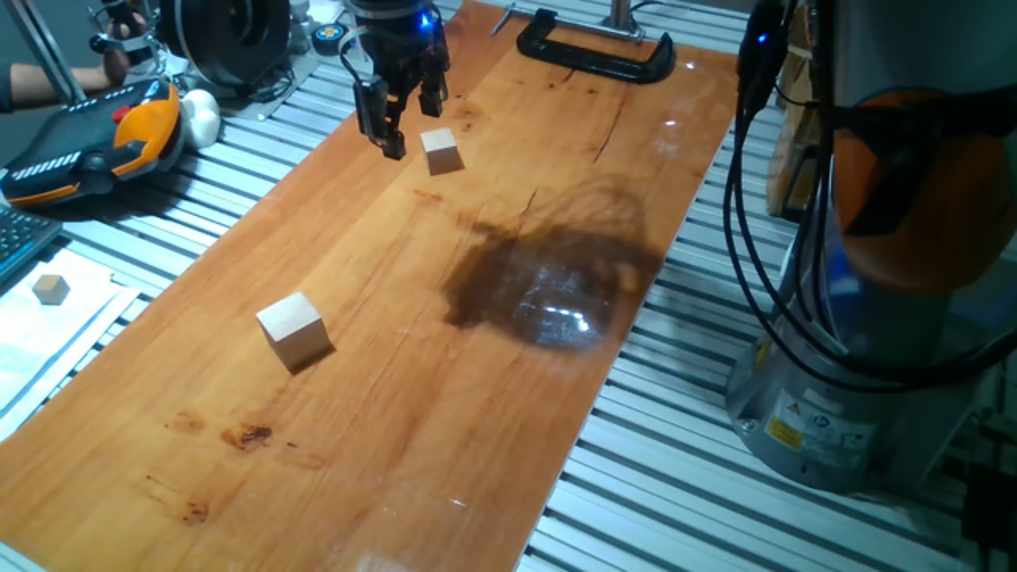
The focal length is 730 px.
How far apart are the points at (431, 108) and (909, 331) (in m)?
0.556
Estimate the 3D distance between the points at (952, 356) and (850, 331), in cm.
9.9
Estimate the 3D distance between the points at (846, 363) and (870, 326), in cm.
3.9
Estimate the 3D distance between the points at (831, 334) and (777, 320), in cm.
6.2
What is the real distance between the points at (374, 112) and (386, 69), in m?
0.045
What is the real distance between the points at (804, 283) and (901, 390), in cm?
12.6
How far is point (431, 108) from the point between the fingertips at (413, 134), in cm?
4.3
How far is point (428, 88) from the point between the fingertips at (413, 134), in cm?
5.5
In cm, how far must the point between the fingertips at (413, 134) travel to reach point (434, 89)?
5.6
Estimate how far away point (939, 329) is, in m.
0.650
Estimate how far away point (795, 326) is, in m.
0.695
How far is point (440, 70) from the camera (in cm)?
84.0
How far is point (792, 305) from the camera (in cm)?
70.4
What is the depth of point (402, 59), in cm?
73.3
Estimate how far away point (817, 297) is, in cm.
68.4
